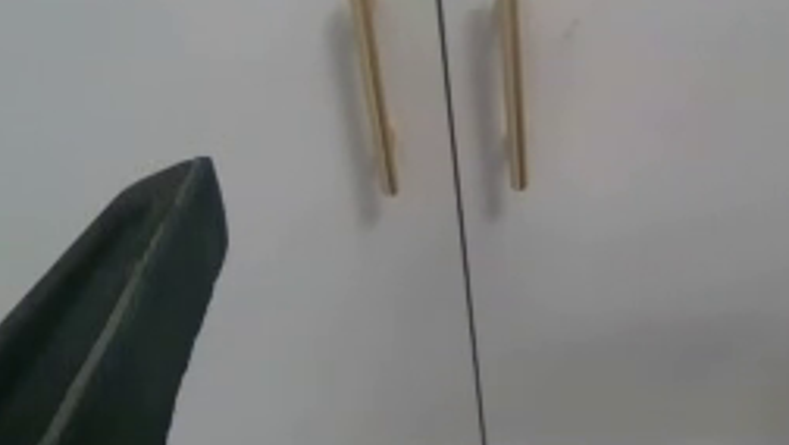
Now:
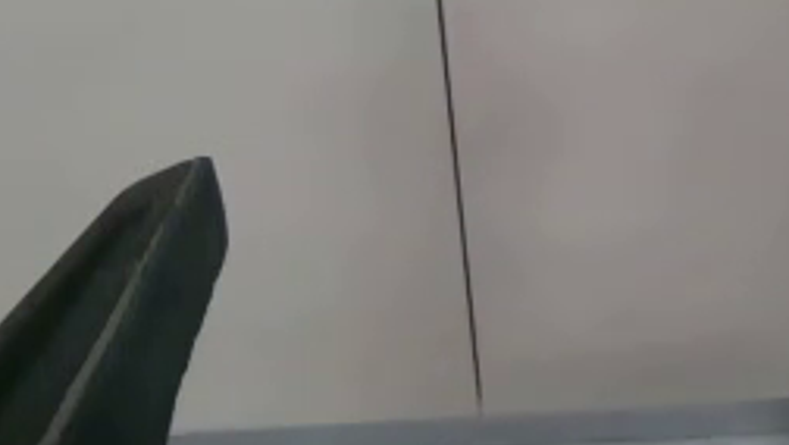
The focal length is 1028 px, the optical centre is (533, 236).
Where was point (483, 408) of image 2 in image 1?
out of view
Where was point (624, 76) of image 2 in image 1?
[618, 307]
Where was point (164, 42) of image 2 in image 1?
[237, 291]
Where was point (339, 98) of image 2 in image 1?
[380, 326]
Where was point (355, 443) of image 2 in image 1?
out of view
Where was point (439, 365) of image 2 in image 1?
out of view
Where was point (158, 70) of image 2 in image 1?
[231, 311]
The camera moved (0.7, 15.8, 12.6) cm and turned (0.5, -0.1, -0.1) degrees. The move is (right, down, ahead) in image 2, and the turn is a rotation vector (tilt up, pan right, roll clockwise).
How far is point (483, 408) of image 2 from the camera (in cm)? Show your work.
In image 1: out of view, so can't triangulate
Depth by eye ≈ 83.5 cm
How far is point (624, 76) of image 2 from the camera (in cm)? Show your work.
In image 1: (618, 307)
Lens distortion: small
With the camera's turn undone = (618, 307) rotated by (-0.5, 0.1, 0.1) degrees = (620, 316)
Disparity in y = 316 − 76 = 240 px
Pixels from centre = 316 − 236 = 80 px
Depth = (focal length × move down − pixels from centre × move ahead) ÷ disparity = (1028 × 15.8 − 80 × 12.6) ÷ 240 = (16242.4 − 1008) ÷ 240 = 15234.4 ÷ 240 = 63.5 cm
